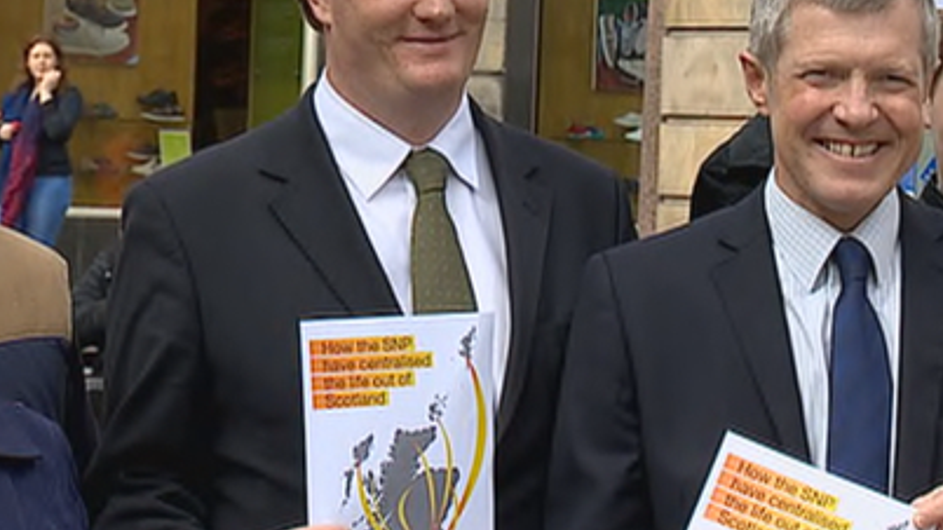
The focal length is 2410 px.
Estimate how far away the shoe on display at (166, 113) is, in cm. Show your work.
Edge pixels: (140, 113), (185, 113)
True size ≈ 35.7 cm
Size in the image = 185 - 140 = 45 px
Distance from the camera = focal length × true size / size in the image = 2410 × 35.7 / 45 = 1911.9 cm
